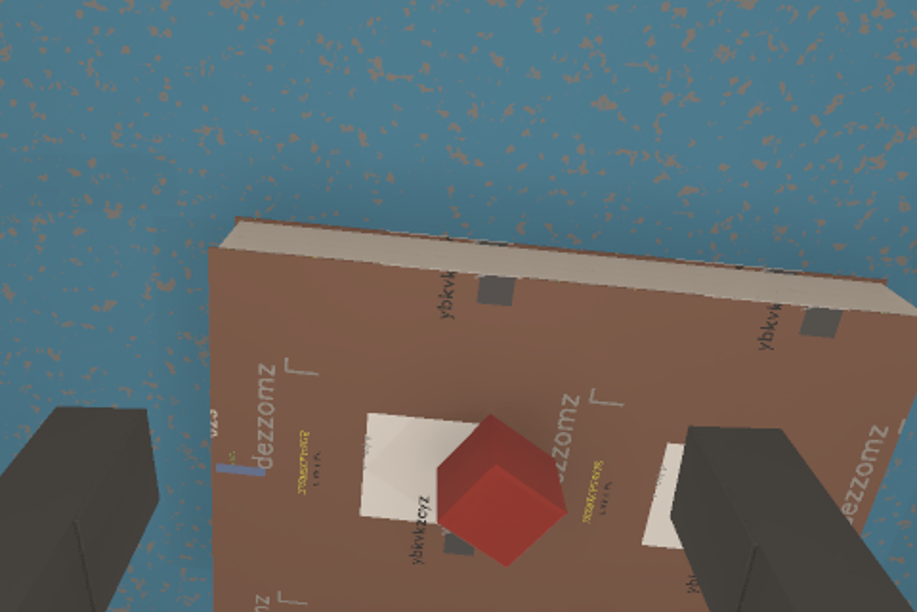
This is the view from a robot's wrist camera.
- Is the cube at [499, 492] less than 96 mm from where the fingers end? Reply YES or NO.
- NO
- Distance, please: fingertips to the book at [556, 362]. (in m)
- approximately 0.144 m
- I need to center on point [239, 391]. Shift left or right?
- left
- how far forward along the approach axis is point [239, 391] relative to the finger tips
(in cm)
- approximately 12.4 cm
